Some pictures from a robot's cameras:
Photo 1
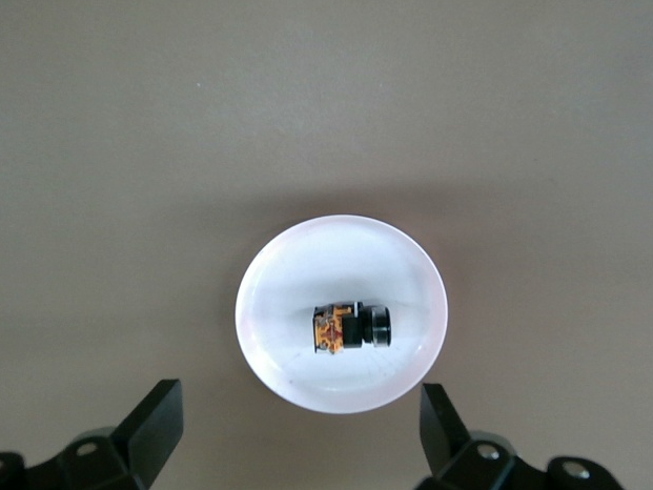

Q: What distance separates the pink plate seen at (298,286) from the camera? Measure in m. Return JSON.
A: {"value_m": 0.364}
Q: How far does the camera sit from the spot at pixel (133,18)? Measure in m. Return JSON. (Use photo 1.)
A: {"value_m": 0.315}
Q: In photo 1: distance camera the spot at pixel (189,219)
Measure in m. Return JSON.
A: {"value_m": 0.351}
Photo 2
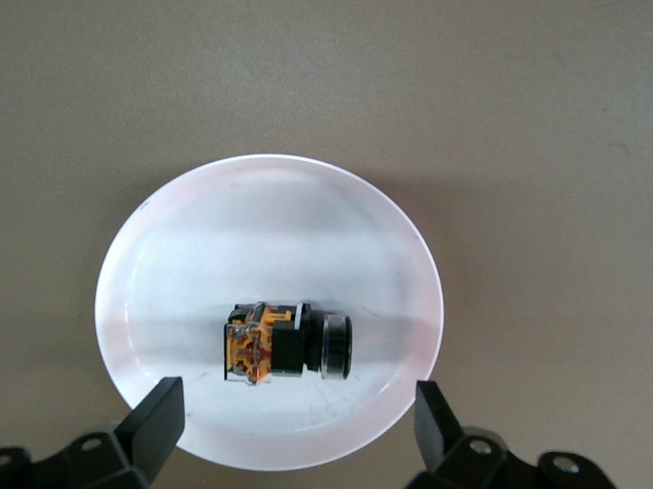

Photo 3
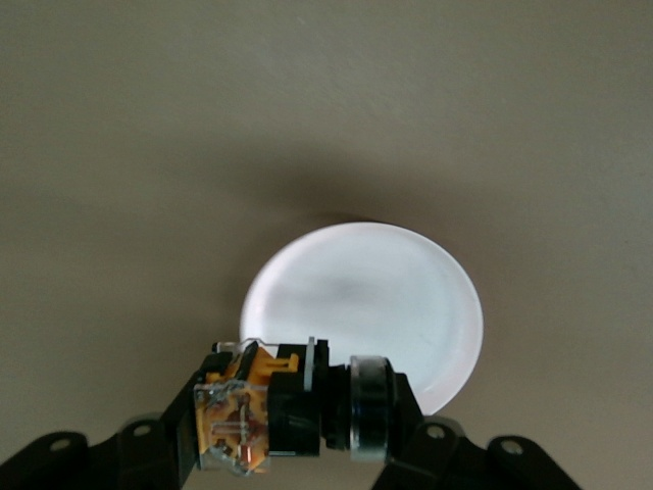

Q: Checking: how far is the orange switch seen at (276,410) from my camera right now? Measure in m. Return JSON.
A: {"value_m": 0.121}
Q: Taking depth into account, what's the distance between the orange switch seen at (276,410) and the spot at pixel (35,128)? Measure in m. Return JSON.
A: {"value_m": 0.287}
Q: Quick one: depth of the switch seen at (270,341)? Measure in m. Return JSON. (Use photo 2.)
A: {"value_m": 0.203}
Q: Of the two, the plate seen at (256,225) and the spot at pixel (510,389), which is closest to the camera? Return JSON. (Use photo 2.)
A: {"value": "plate seen at (256,225)"}
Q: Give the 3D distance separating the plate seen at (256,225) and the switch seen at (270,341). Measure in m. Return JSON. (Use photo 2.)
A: {"value_m": 0.062}
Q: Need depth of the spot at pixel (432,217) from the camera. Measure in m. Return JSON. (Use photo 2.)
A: {"value_m": 0.221}
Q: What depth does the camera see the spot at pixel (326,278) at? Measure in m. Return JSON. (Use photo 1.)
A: {"value_m": 0.363}
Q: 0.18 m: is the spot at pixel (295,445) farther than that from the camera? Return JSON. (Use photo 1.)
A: {"value": true}
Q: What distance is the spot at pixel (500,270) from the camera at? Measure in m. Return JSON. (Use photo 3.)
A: {"value_m": 0.308}
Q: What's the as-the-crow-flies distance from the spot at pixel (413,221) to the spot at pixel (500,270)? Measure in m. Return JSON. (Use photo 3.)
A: {"value_m": 0.080}
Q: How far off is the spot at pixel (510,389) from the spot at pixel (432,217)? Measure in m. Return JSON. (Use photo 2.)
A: {"value_m": 0.128}
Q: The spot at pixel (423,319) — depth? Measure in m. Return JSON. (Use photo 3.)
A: {"value_m": 0.318}
